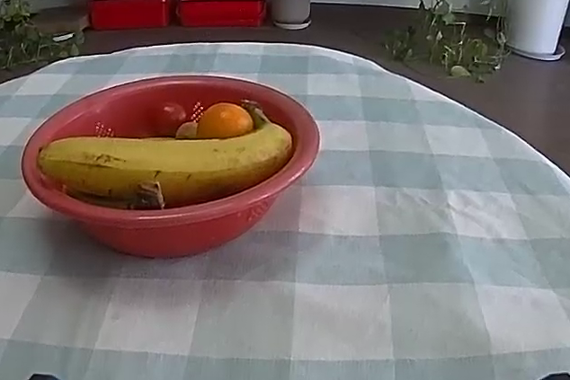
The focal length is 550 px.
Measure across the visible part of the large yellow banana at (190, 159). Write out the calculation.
Actual span ≈ 14.1 cm
Endpoints: (57, 183), (292, 142)
Apparent span = √((292 − 57)² + (183 − 142)²) = 239 px
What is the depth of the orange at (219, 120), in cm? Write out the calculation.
Actual span ≈ 3.7 cm
Endpoints: (196, 122), (251, 118)
Apparent span = √((251 − 196)² + (122 − 118)²) = 55 px
Distance from the camera = focal length × actual span / apparent span = 550 × 3.7 / 55 = 37.0 cm
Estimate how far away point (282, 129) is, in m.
0.35
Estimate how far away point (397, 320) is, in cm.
29.1
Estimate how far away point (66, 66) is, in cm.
58.9
